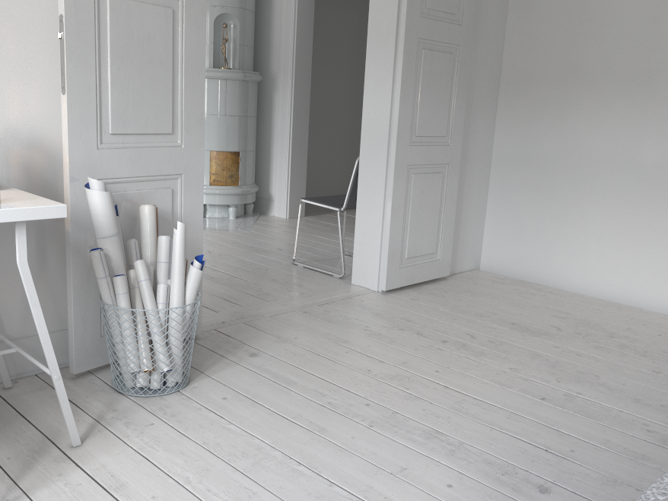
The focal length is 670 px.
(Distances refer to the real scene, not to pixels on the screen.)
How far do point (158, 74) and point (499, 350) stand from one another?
1967 millimetres

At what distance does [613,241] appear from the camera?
4194 millimetres

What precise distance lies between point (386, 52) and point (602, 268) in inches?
75.4

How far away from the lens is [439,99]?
4063mm

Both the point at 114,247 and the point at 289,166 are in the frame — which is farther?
the point at 289,166

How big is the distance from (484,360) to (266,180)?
3967mm

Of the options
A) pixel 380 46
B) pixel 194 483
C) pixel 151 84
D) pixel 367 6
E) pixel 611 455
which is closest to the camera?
pixel 194 483

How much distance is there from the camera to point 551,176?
4436 mm

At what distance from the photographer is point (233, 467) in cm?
206

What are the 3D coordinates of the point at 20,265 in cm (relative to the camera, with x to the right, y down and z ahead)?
(-88, 4, 189)

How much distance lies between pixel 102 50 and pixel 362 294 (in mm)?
2109

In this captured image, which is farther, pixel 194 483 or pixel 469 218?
pixel 469 218

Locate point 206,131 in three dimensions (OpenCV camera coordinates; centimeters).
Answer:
(-114, -107, 602)

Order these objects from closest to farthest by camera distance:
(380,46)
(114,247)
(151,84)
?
(114,247) → (151,84) → (380,46)

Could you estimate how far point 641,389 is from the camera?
2.83 meters

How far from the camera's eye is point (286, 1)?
612 cm

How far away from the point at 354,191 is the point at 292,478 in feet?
8.43

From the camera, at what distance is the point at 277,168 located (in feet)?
21.2

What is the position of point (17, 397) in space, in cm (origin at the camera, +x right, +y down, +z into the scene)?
(-114, 53, 243)

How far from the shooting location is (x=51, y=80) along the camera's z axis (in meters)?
2.48

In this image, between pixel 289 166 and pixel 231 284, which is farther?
pixel 289 166

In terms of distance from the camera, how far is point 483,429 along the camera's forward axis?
2.40 metres

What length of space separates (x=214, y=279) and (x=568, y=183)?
92.0 inches
